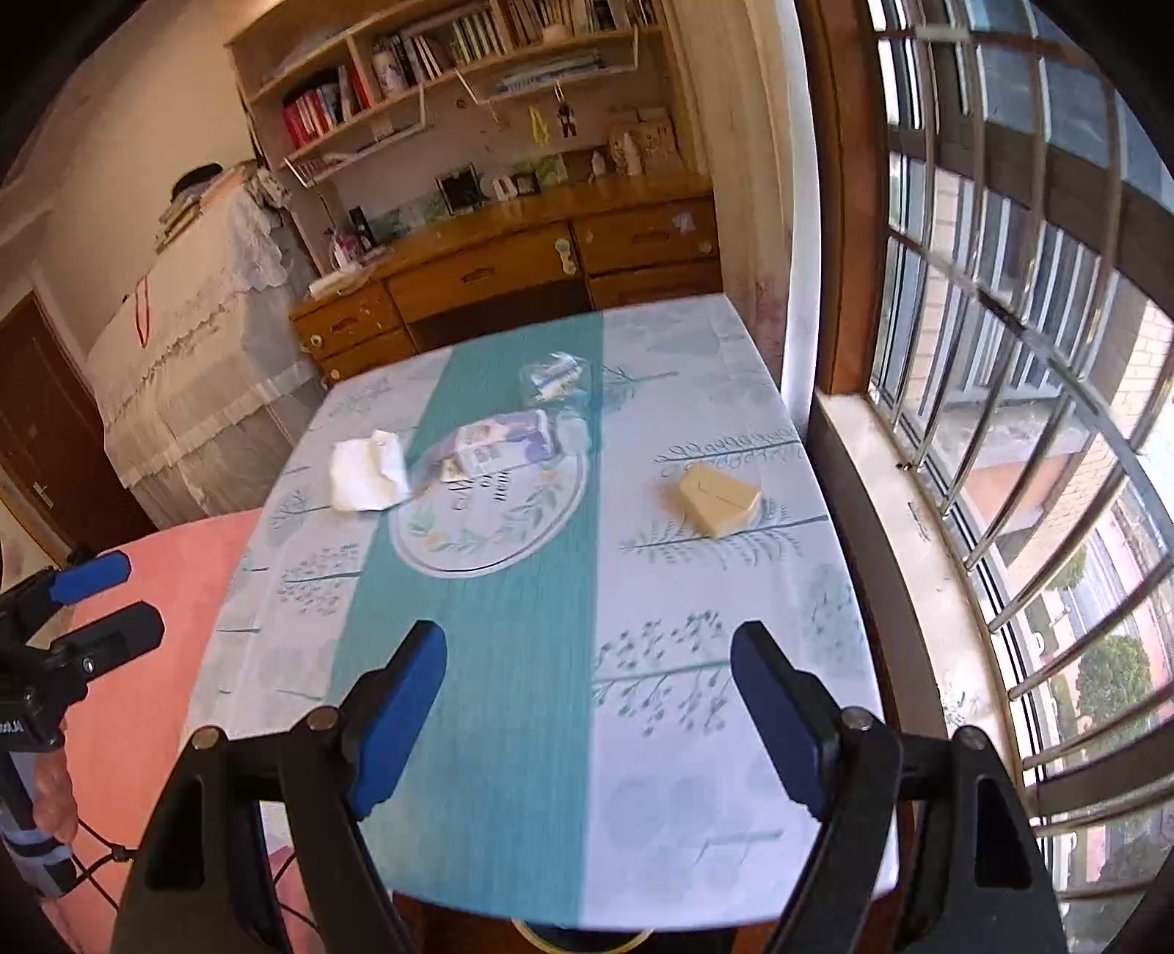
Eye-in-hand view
the tan block at pixel (717, 500) grasp width (metres) ... 0.06
the tan block at pixel (717, 500) z-depth (metres) ... 0.32
measured depth of the purple-and-white carton at pixel (500, 443) (metres) ... 0.40
distance from camera to the crumpled white paper at pixel (365, 470) (metres) ... 0.41
